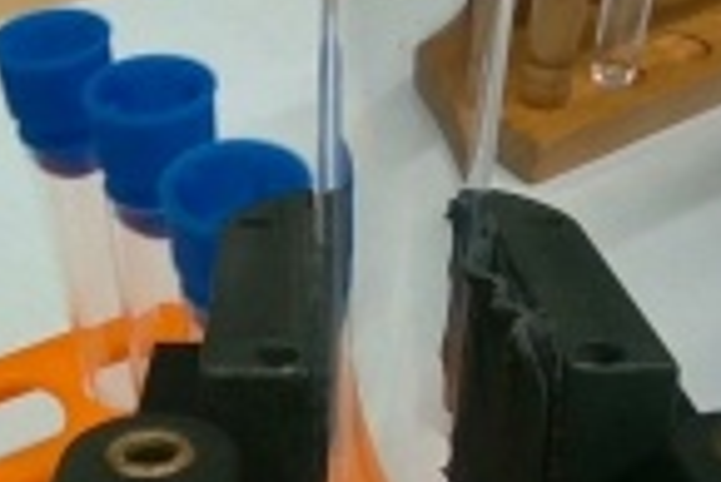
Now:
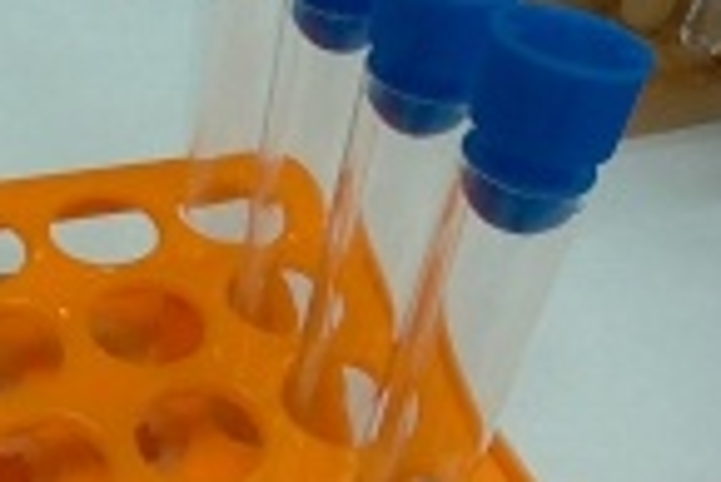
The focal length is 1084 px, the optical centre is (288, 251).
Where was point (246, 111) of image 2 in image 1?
[105, 282]
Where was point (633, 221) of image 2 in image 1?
hidden
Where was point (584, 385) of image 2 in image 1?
hidden
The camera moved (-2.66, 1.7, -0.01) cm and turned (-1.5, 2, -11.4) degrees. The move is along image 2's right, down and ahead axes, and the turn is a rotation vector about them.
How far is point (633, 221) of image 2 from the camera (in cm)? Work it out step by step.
Match in image 1: hidden, so can't triangulate
Depth ~ 29.0 cm
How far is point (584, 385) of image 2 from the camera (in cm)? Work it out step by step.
Match in image 1: hidden, so can't triangulate
Depth ~ 24.1 cm
